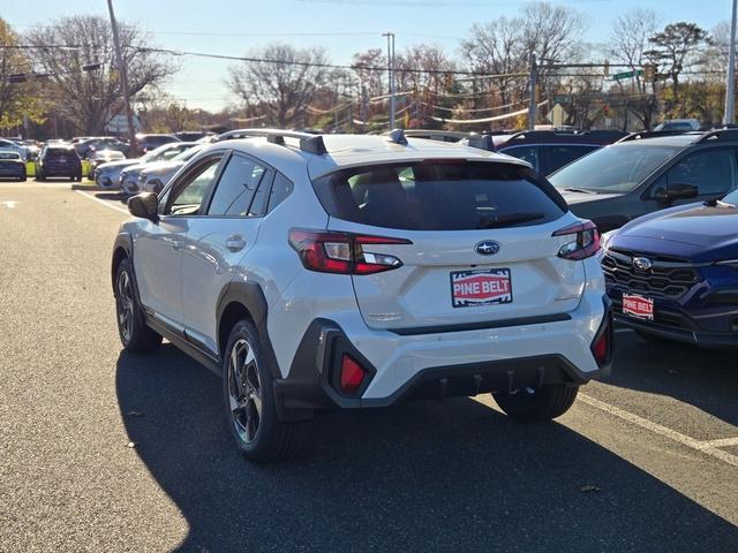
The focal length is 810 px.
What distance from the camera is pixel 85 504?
377 cm

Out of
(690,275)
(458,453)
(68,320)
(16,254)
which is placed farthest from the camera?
(16,254)

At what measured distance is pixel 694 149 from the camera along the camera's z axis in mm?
8500

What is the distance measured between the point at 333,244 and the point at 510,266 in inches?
34.7

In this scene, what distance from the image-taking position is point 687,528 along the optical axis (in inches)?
139

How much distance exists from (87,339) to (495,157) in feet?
13.9

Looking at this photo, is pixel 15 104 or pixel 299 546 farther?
pixel 15 104

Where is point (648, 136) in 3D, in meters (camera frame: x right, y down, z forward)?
(3.41, -1.71, 9.92)

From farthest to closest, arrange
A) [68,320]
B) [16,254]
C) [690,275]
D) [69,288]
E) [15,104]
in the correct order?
[15,104] > [16,254] > [69,288] > [68,320] > [690,275]

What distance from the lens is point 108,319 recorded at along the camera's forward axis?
7.75 m

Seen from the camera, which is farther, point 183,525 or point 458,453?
point 458,453

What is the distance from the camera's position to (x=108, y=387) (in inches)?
221

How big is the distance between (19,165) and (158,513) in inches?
1395

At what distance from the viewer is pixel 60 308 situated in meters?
8.23

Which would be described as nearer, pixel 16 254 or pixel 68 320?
pixel 68 320

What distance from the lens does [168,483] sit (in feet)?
13.2

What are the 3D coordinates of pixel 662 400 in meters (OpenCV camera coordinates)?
(1.92, 0.81, 5.32)

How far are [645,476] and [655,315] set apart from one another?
1.95 m

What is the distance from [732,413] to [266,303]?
120 inches

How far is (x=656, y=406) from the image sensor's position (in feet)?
17.0

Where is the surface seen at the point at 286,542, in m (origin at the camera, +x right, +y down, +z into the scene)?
(-0.35, 1.12, 3.42)

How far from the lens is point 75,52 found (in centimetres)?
6806

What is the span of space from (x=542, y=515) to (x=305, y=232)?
169cm
